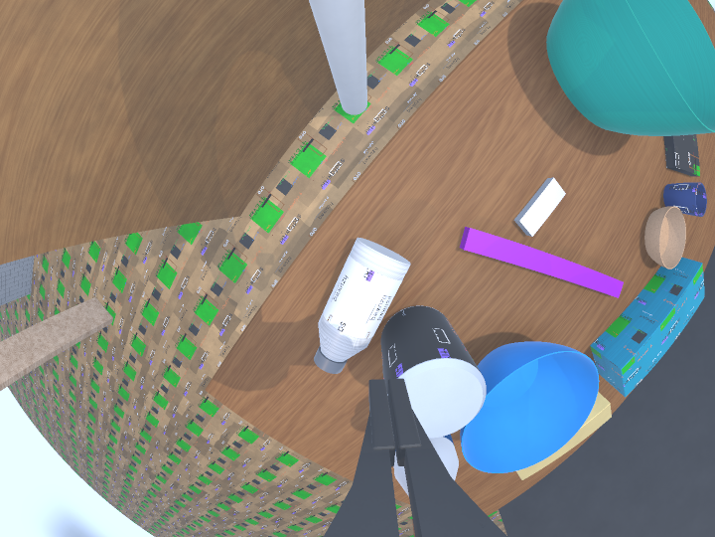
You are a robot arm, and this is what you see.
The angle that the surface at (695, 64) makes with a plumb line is 1 degree.
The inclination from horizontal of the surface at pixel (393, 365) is 90 degrees.
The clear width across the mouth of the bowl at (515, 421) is 153 millimetres.
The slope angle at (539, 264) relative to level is 0 degrees.
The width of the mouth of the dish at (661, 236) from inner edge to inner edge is 81 millimetres.
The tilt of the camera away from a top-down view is 13 degrees.
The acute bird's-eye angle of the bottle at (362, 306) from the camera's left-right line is 65 degrees.
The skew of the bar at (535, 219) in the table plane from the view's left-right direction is 49 degrees.
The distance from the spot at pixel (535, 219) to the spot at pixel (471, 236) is 73 millimetres.
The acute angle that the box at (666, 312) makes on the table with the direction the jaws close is 36 degrees.
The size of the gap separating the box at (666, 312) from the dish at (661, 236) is 9 millimetres.
